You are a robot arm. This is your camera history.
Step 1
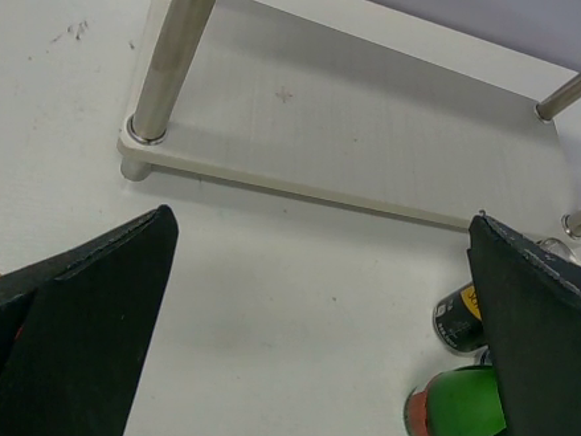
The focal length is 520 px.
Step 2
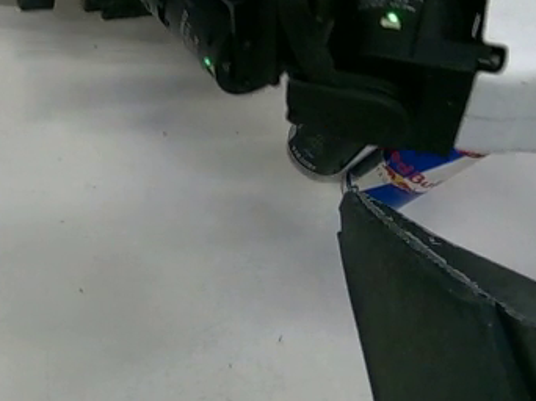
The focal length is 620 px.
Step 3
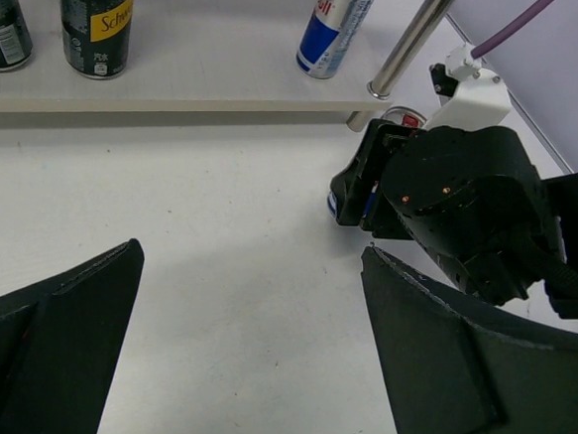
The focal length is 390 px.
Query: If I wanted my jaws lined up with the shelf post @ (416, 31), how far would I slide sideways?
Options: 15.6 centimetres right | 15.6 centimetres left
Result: 15.6 centimetres right
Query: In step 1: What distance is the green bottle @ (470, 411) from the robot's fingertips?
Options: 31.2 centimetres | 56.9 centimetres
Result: 31.2 centimetres
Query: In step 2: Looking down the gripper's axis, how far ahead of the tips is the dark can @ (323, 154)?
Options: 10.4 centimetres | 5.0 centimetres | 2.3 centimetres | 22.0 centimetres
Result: 22.0 centimetres
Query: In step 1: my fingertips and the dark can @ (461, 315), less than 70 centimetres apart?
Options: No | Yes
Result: Yes
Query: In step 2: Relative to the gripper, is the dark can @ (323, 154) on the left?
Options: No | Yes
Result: No
